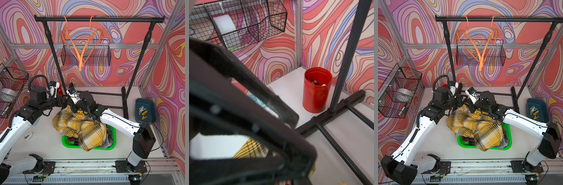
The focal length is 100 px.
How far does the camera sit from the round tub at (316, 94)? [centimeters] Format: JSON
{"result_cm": 38.5}
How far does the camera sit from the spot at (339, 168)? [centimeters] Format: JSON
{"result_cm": 31.6}
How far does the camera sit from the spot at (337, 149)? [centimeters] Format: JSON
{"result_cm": 32.5}
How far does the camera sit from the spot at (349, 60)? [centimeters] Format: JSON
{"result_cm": 26.5}
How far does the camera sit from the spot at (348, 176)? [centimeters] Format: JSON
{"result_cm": 30.0}
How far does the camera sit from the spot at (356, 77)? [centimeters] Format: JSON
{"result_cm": 47.8}
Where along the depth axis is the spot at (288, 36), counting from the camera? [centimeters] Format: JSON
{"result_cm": 62.4}
